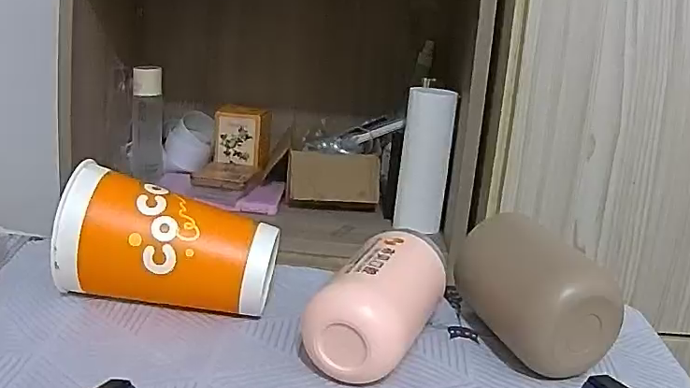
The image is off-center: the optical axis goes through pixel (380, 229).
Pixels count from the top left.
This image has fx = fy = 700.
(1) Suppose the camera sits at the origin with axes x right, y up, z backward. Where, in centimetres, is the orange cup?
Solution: (-14.0, -0.8, -40.3)
